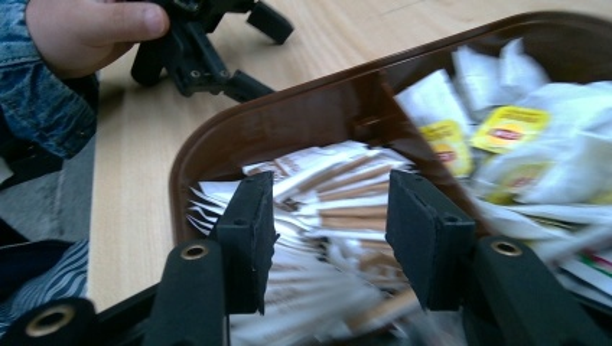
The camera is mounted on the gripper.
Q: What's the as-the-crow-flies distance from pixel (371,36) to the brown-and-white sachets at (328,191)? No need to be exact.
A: approx. 20 cm
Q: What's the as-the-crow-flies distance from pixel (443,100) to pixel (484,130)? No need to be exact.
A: approx. 3 cm
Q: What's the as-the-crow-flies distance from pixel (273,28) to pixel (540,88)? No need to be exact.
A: approx. 22 cm
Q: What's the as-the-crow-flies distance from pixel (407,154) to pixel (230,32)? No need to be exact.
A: approx. 25 cm
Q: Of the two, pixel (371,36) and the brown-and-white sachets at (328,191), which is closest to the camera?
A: the brown-and-white sachets at (328,191)
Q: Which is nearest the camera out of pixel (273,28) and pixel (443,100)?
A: pixel (443,100)
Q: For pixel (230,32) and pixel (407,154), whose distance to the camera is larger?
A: pixel (230,32)
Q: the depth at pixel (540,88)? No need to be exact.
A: approx. 18 cm
